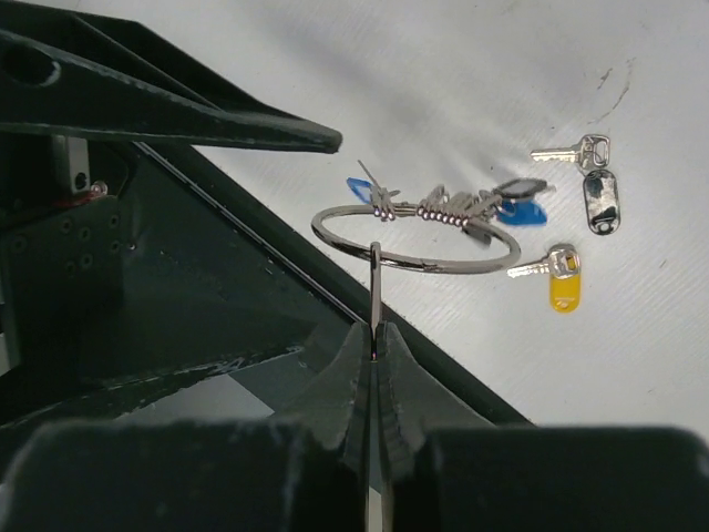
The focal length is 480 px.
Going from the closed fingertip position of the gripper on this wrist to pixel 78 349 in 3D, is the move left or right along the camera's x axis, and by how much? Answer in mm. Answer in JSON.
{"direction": "left", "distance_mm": 95}

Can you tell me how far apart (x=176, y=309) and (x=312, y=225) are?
0.205 metres

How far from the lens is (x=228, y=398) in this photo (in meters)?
0.478

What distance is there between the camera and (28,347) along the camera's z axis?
0.152 meters

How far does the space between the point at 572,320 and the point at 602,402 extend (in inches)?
3.17

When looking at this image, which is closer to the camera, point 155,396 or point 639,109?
point 155,396

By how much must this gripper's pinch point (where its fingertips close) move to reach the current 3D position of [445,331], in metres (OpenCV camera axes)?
(0.071, 0.037, 0.251)

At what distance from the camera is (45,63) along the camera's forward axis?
0.104m

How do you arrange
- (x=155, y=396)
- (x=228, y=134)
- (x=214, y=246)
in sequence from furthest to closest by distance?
(x=214, y=246)
(x=155, y=396)
(x=228, y=134)

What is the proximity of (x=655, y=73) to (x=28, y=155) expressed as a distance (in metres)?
0.347

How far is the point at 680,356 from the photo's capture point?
0.359 metres

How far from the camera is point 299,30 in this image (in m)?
0.349

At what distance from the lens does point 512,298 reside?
1.235 ft

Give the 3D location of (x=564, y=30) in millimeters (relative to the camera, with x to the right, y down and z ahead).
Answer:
(139, -156, 308)

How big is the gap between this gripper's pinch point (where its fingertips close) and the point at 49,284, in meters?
0.104

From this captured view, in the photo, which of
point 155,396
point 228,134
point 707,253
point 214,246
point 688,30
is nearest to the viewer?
point 228,134

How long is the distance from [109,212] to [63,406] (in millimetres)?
71

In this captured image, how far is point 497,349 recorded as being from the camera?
1.293ft

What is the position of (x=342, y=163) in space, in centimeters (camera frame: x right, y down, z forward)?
(-0.8, -8.0, 37.4)

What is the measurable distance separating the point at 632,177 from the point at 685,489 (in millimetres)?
354

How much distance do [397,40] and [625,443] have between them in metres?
0.349

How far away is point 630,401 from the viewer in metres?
0.381

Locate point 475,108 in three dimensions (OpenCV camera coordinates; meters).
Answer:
(0.087, -0.112, 0.337)

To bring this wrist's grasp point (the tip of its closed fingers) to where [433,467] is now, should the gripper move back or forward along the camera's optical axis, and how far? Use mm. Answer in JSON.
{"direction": "back", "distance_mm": 117}

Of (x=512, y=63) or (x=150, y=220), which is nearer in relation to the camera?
(x=512, y=63)

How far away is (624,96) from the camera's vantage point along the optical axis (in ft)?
1.023

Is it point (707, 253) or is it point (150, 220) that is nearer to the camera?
point (707, 253)
